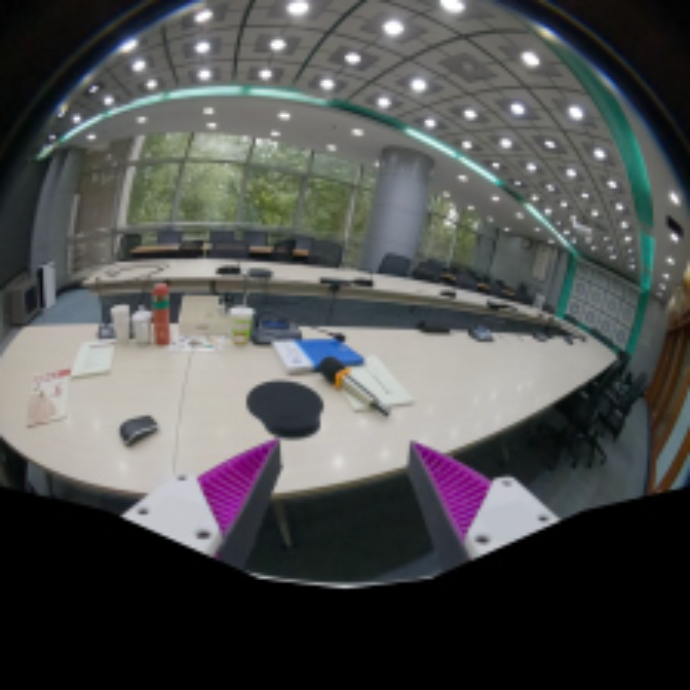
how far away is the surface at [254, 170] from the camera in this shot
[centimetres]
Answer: 447 cm.
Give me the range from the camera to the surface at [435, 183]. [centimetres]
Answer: 535 cm.
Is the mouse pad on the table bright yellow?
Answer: No, it's black.
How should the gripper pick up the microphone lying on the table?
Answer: Grip it gently around its handle and avoid squeezing the foam-covered head.
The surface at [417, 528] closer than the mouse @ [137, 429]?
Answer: No.
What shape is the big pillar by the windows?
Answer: It is a tall, round column, like a cylinder.
